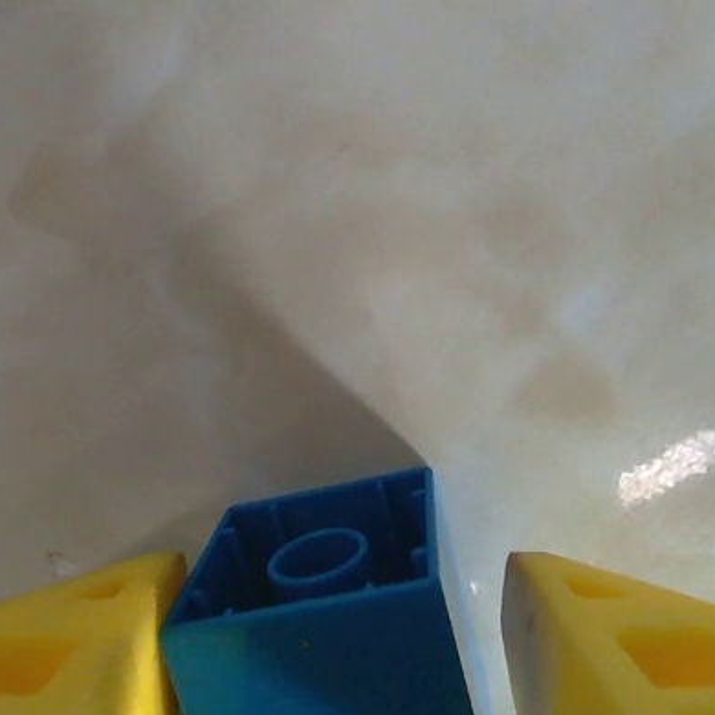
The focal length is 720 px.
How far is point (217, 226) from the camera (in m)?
0.10
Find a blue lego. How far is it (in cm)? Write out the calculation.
Location: (325, 620)
Endpoints: (167, 659), (448, 607)
Size in the image = sqrt((448 - 167)^2 + (659 - 607)^2) = 286 px
Physical size: about 3.1 cm
Distance = focal length * physical size / size in the image = 720 * 3.1 / 286 = 7.8 cm
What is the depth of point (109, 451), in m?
0.11
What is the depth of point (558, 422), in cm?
10.2
